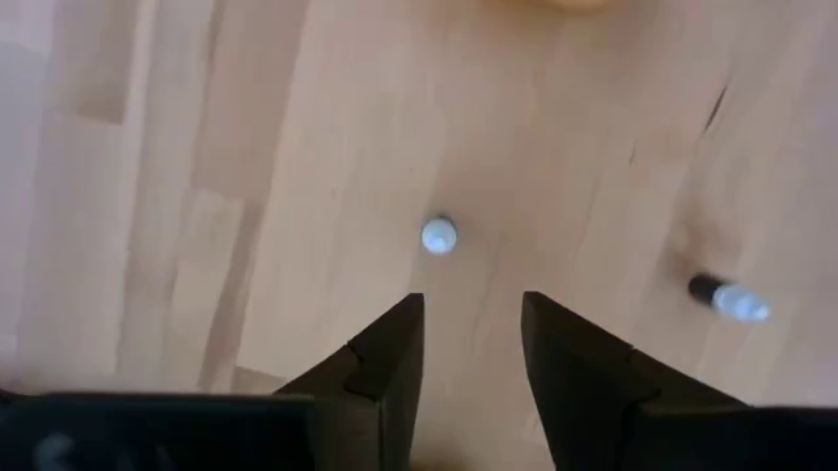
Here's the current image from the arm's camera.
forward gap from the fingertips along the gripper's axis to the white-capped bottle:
5.2 inches.
